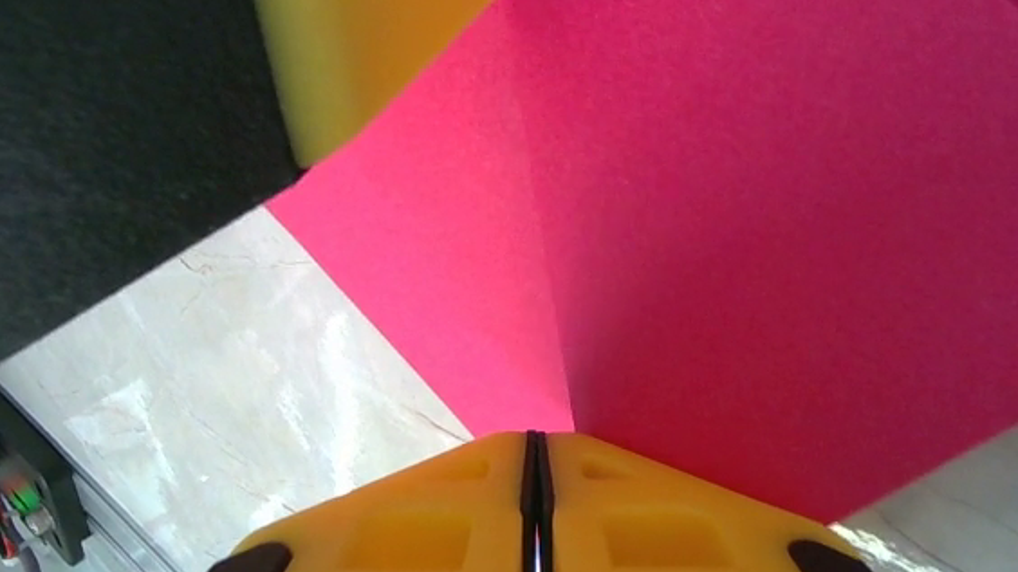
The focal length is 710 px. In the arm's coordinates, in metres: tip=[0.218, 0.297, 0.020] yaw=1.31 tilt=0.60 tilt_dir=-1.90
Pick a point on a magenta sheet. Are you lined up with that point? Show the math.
Magenta sheet: at (744, 202)
Going straight down, the gripper lands at: (579, 421)
Error right in the image ≈ 0.020 m
Error up in the image ≈ 0.039 m
Image right, in the arm's axes = (cos(yaw), sin(yaw)) = (cos(1.31), sin(1.31)) = (0.258, 0.966)
Image up, in the arm's axes = (-sin(yaw), cos(yaw)) = (-0.966, 0.258)
Move = error right × image right + error up × image up = 0.020 × (0.258, 0.966) + 0.039 × (-0.966, 0.258) = (-0.033, 0.029) m
New position = tip + move = (0.218, 0.297) + (-0.033, 0.029) = (0.185, 0.326) m
Length of the move = √((-0.033)² + 0.029²) = 0.044 m
Lined up (within 0.02 m)? 0.044 ≥ 0.02, so no
